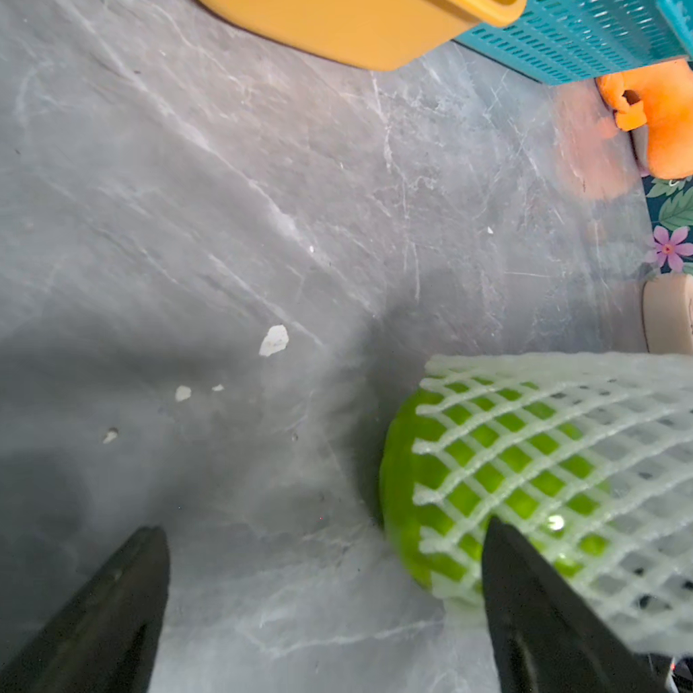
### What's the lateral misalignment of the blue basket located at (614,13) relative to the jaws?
Right 0.157 m

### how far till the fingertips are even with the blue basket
Roughly 0.228 m

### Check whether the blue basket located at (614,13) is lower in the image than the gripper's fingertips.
No

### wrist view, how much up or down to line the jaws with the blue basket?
Up 0.105 m

